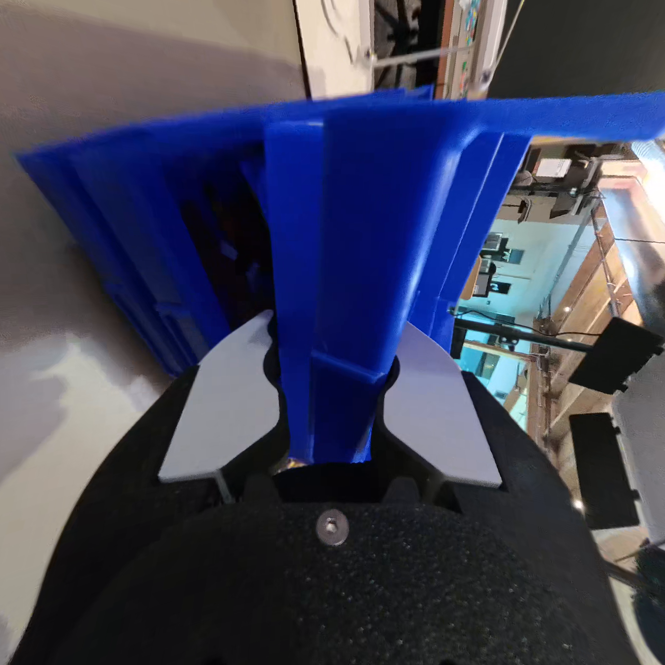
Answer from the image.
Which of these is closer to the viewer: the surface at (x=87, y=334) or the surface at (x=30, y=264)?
surface at (x=30, y=264)
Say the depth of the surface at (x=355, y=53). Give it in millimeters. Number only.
344
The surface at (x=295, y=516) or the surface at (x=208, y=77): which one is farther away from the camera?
surface at (x=208, y=77)
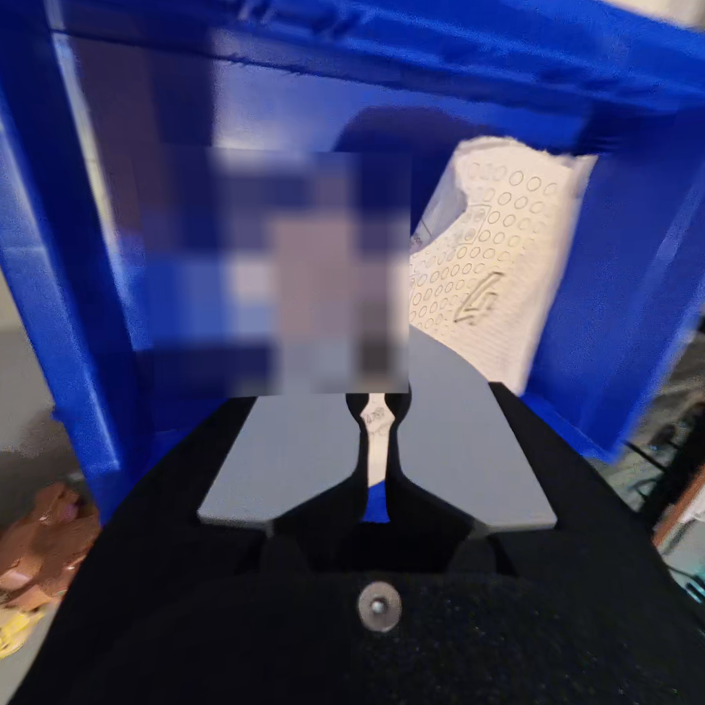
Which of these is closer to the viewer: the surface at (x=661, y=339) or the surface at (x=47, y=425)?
surface at (x=661, y=339)
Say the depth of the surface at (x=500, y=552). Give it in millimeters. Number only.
59
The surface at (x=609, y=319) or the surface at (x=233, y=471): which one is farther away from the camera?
surface at (x=609, y=319)
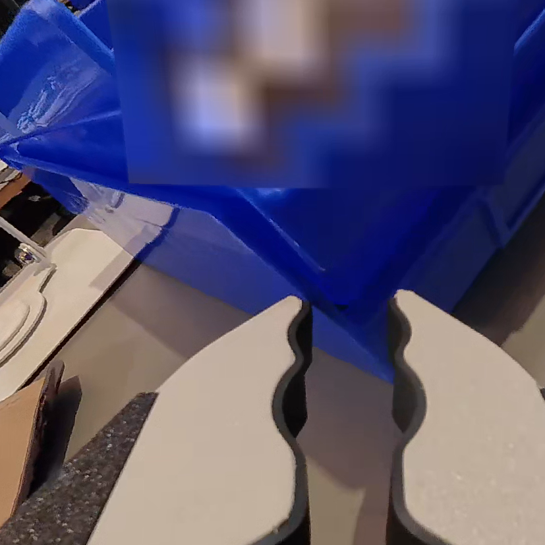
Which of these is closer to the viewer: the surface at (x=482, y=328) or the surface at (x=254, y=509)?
surface at (x=254, y=509)
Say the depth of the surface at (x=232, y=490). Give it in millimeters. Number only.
74
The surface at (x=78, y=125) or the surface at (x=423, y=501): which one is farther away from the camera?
surface at (x=78, y=125)
